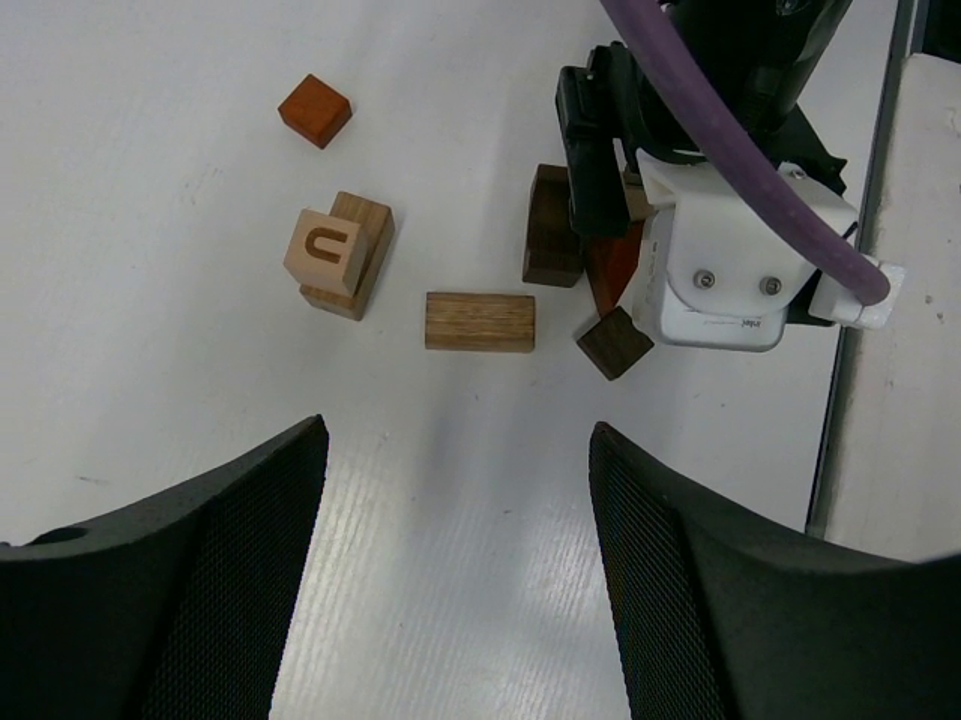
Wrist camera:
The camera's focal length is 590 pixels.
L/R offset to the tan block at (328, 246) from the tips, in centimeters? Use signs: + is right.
-6.6
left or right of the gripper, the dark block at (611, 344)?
right
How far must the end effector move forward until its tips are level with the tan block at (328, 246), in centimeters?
13.4
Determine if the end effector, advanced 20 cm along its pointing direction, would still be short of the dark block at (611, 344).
No
